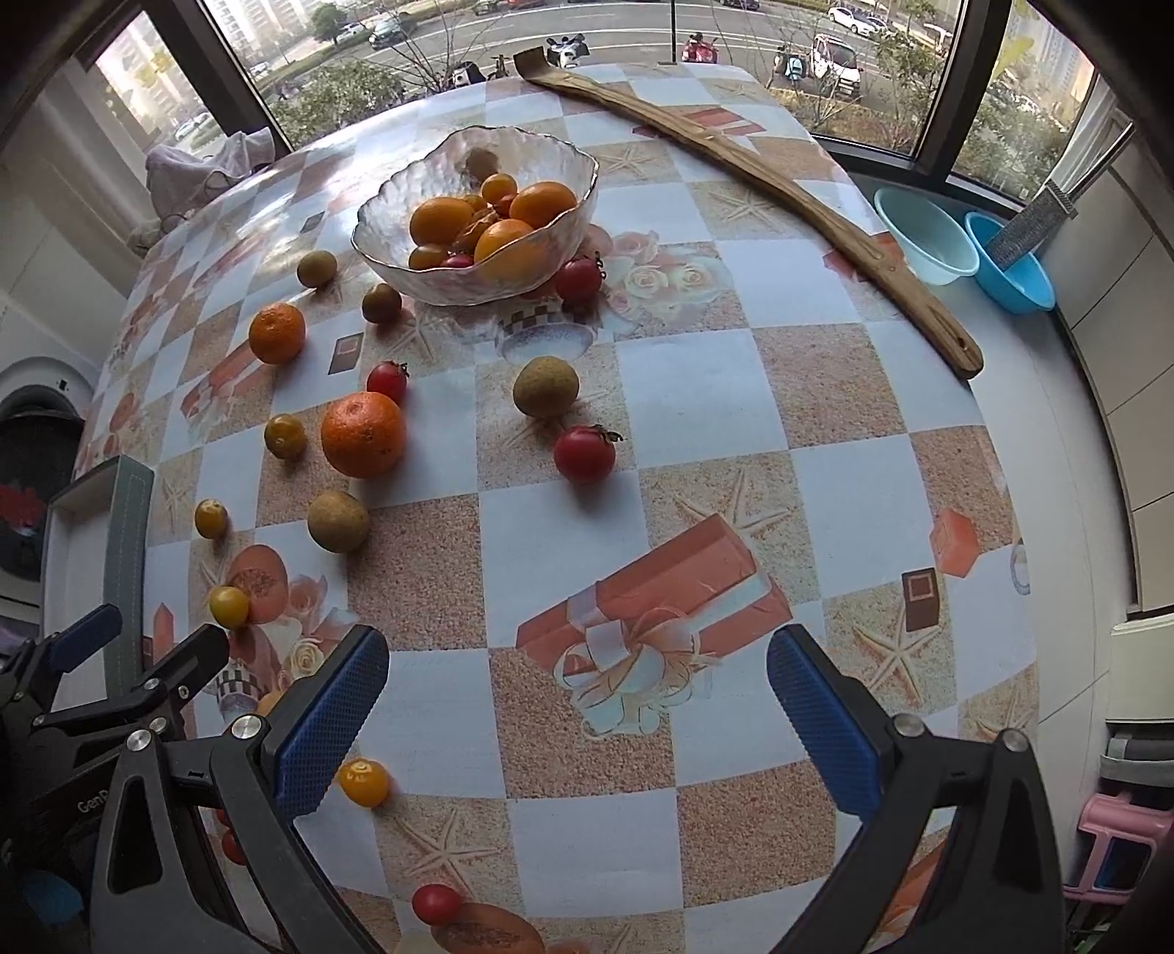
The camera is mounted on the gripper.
Confirm or deny: the red tomato near x=585, y=452 is wider than 50 millimetres.
Answer: No
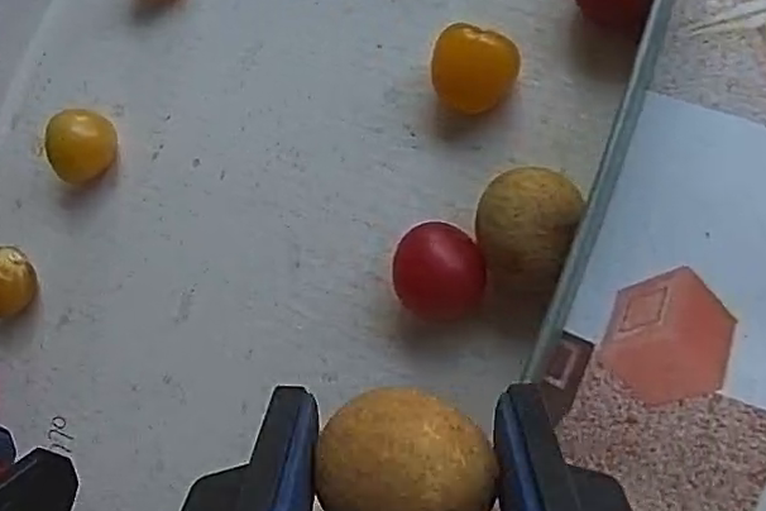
Confirm or deny: the yellow tomato near x=473, y=68 is wider than 9 millimetres.
Answer: Yes
